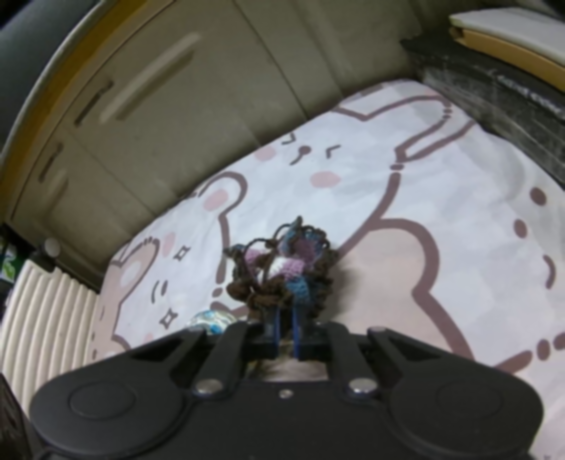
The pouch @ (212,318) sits 201 mm from the camera.
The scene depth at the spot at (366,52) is 317 mm.
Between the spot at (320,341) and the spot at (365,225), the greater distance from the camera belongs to the spot at (365,225).
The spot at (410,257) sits 189 mm from the camera.
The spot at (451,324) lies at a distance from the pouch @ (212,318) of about 179 mm.
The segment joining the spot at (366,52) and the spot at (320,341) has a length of 420 mm.
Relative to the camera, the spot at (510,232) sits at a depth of 152 mm.
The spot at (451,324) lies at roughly 146 mm from the camera.
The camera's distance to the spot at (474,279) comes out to 152 mm.
